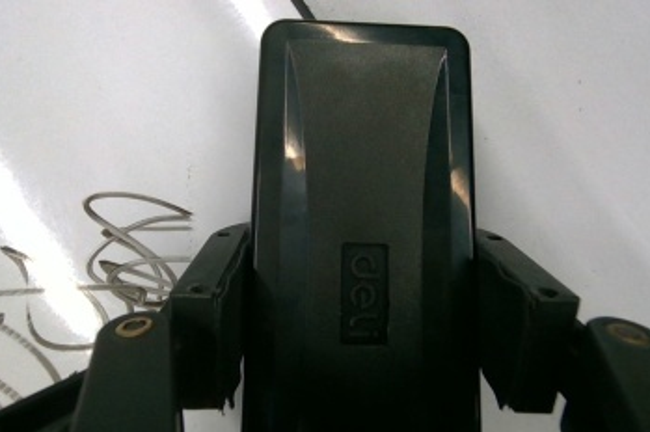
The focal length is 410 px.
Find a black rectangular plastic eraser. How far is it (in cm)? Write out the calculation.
Pixel: (360, 349)
Edges: (254, 234), (472, 234)
Apparent span = 472 - 254 = 218 px
Real span ≈ 4.2 cm
Distance from the camera = focal length · real span / apparent span = 410 · 4.2 / 218 = 7.9 cm
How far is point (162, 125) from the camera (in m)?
0.116
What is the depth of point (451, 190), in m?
0.078
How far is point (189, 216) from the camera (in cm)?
11.3
